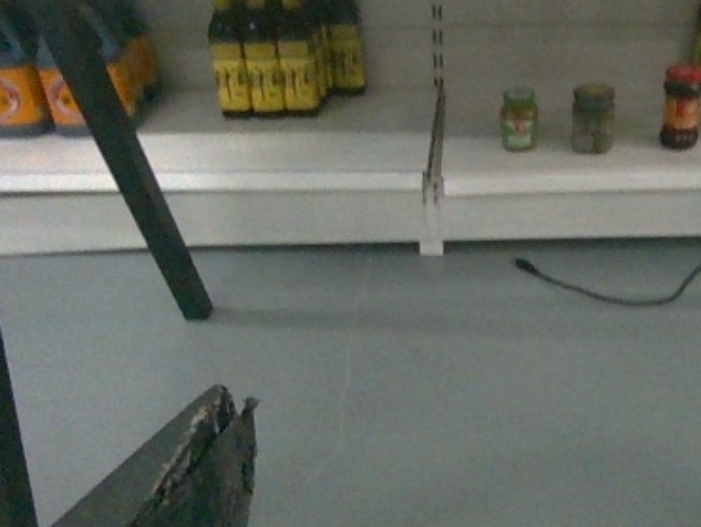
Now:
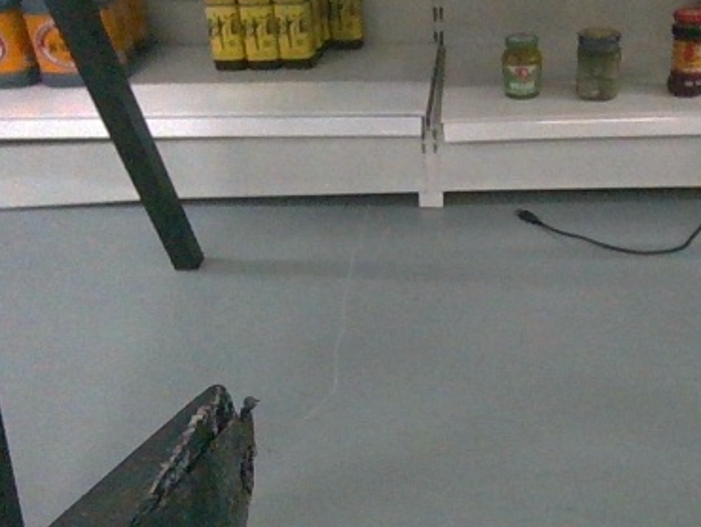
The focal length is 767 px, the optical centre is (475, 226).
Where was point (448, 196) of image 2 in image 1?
[448, 244]
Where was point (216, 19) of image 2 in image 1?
[224, 71]
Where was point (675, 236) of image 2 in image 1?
[667, 285]
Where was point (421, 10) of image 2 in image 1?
[422, 58]
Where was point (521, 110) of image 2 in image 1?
[518, 164]
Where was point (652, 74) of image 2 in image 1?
[645, 124]
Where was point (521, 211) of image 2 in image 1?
[519, 260]
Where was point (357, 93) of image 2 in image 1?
[360, 145]
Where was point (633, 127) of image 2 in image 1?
[626, 181]
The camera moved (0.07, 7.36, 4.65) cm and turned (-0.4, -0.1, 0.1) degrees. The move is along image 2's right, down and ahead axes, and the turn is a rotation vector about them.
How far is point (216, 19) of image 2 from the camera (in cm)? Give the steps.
Match in image 1: (224, 71)
Lens distortion: small
Corrected for the turn = (224, 71) rotated by (0.4, 0.1, -0.1) degrees = (225, 66)
Disparity in y = 66 − 19 = 47 px
Pixels from centre = 66 − 226 = -160 px
Depth = (focal length × move down − pixels from centre × move ahead) ÷ disparity = (767 × 7.36 − (-160) × 4.65) ÷ 47 = (5645.12 − (-744)) ÷ 47 = 6389.12 ÷ 47 = 135.9 cm
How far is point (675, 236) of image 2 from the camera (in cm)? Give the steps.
Match in image 1: (667, 285)
Lens distortion: small
Corrected for the turn = (667, 285) rotated by (0.4, 0.1, -0.1) degrees = (668, 279)
Disparity in y = 279 − 236 = 43 px
Pixels from centre = 279 − 226 = 53 px
Depth = (focal length × move down − pixels from centre × move ahead) ÷ disparity = (767 × 7.36 − 53 × 4.65) ÷ 43 = (5645.12 − 246.45) ÷ 43 = 5398.67 ÷ 43 = 125.6 cm
